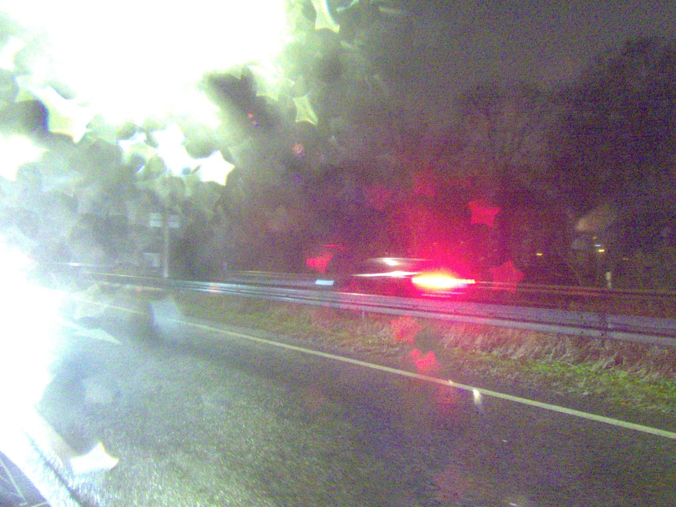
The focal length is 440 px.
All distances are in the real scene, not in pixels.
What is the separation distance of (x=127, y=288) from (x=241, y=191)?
6236 centimetres

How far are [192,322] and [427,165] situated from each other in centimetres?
1873

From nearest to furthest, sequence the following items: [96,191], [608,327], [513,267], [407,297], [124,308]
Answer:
[608,327] → [407,297] → [124,308] → [513,267] → [96,191]

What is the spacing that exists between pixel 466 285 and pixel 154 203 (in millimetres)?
43771

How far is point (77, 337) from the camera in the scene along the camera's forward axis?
800 centimetres

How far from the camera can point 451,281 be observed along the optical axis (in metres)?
9.92

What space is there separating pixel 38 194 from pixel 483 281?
128 feet

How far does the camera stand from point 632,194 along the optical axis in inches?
881

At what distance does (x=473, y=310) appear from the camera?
6391 mm

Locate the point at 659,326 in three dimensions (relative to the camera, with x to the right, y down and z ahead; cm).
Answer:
(359, 79, 480)

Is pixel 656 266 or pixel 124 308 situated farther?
pixel 656 266

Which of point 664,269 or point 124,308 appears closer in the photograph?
point 124,308

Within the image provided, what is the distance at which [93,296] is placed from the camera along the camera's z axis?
52.3ft

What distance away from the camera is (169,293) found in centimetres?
1389

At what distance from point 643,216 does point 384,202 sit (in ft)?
53.1

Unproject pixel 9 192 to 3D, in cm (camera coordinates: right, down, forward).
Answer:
(-2587, -466, 3541)

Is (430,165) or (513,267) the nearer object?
(513,267)

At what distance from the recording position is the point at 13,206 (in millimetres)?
35717

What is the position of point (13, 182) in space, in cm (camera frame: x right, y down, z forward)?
(-2577, -551, 3573)

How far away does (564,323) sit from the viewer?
17.9 ft

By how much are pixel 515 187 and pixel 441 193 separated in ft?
87.4

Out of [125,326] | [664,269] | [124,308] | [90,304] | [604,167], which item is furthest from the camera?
[604,167]

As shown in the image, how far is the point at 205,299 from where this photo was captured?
12309 millimetres
